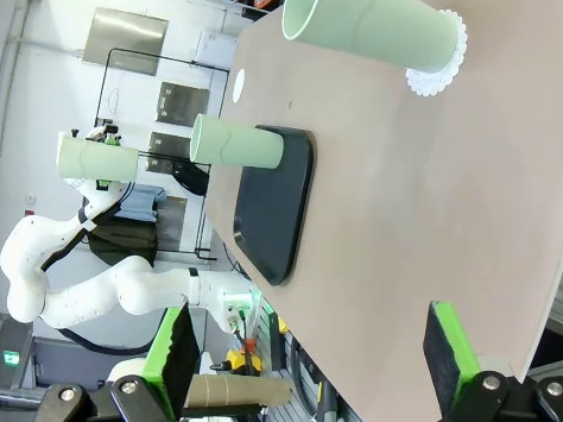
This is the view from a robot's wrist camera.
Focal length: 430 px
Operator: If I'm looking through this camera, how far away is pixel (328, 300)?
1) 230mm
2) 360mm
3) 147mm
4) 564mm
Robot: 4
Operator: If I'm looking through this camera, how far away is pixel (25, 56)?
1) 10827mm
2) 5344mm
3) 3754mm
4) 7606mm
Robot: 3
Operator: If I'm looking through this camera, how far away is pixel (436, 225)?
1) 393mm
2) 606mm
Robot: 1
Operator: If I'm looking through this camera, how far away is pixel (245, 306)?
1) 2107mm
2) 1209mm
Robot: 2
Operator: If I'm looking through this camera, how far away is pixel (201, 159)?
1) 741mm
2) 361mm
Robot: 1
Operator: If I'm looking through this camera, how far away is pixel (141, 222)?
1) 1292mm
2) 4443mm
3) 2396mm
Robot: 2
